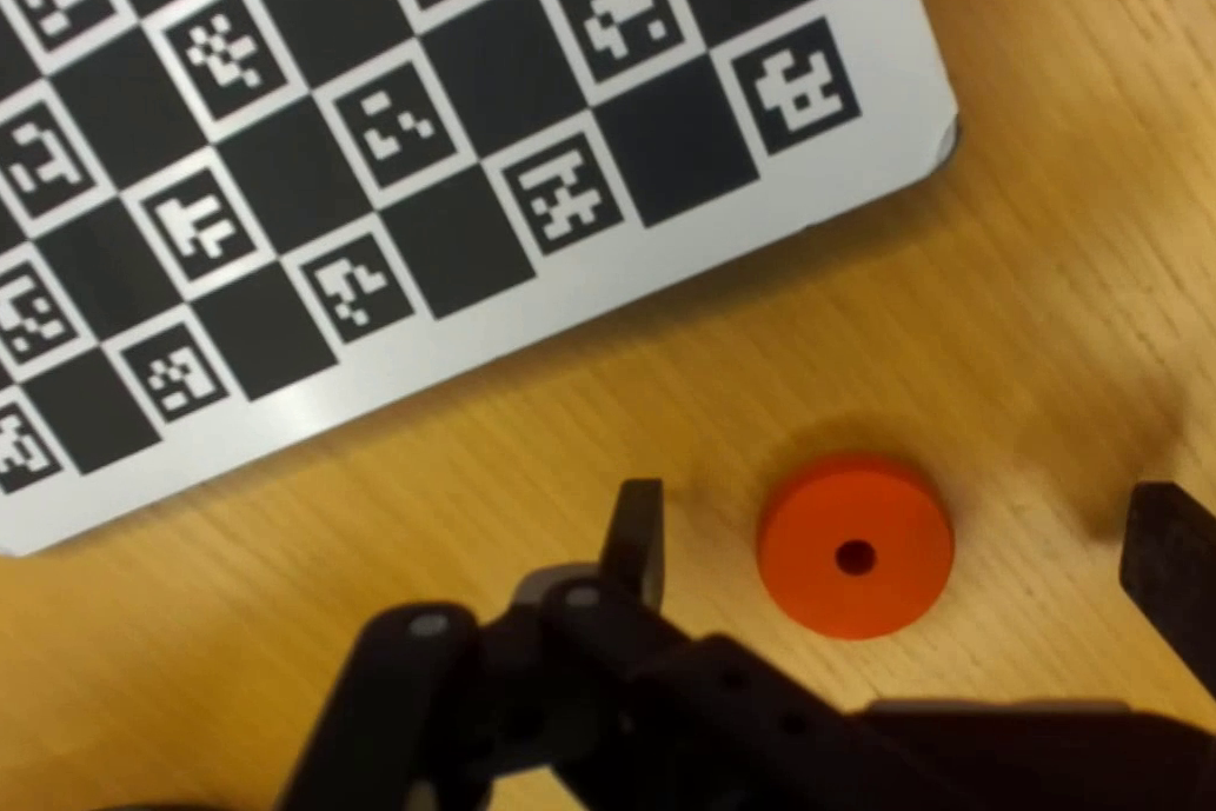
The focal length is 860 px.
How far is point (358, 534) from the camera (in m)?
0.175
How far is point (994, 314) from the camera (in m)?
0.157
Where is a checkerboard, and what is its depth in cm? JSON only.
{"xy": [437, 204], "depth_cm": 14.0}
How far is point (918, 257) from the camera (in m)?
0.154
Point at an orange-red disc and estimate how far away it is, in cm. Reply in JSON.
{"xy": [849, 522], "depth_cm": 15.9}
